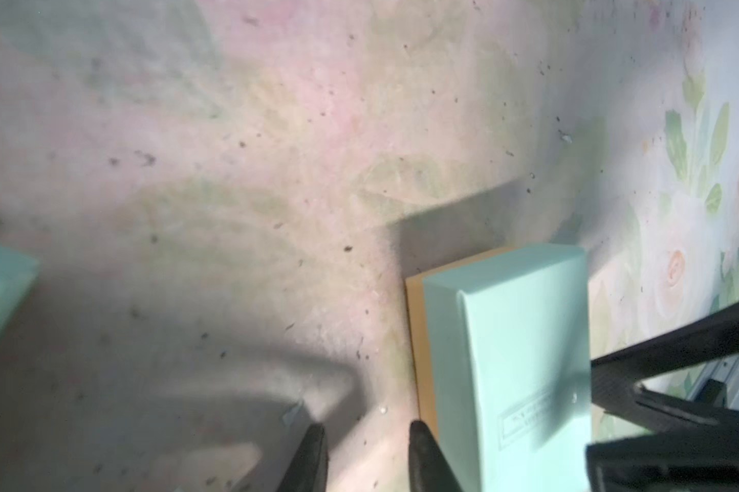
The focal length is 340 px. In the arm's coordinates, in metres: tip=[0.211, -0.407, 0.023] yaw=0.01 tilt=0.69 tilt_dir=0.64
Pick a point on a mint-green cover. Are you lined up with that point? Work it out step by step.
Mint-green cover: at (506, 307)
Where the gripper would land if lowered vertically: (356, 416)
Error right in the picture: about 0.027 m
Error up in the picture: about 0.033 m
Picture right, in the arm's axes = (cos(yaw), sin(yaw)) = (cos(0.01), sin(0.01)) = (1.000, 0.010)
Picture up, in the arm's axes = (-sin(yaw), cos(yaw)) = (-0.010, 1.000)
Move = error right * picture right + error up * picture up = 0.027 * (1.000, 0.010) + 0.033 * (-0.010, 1.000) = (0.027, 0.033) m
Target = tip + move = (0.211, -0.407) + (0.027, 0.033) = (0.238, -0.374) m
Distance to move = sqrt(0.027^2 + 0.033^2) = 0.043 m
Lined up (within 0.02 m)? 0.043 >= 0.02, so no
